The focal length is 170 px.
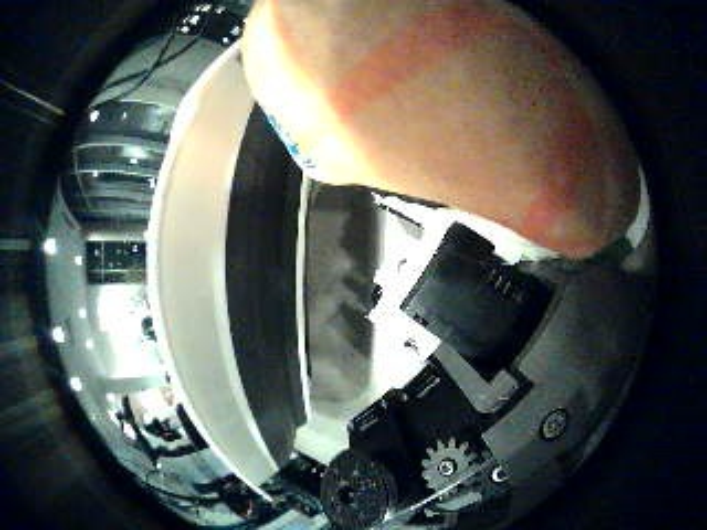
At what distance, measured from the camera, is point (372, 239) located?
134 millimetres

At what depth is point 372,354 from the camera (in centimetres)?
13.3

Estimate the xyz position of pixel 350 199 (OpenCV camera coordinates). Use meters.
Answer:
(-0.001, -0.056, 0.145)

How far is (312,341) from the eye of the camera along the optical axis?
0.541ft

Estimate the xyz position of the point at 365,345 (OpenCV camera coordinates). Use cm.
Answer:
(1.2, 7.4, 13.6)

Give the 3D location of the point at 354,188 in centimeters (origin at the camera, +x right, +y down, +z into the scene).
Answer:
(0.3, -6.6, 14.3)

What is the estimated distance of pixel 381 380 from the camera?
129 mm

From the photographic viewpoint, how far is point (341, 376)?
0.487 ft

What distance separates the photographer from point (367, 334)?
13.5cm

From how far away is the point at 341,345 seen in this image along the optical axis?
148 millimetres

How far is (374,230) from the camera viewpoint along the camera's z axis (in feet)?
0.439

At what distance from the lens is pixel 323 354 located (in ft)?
0.520
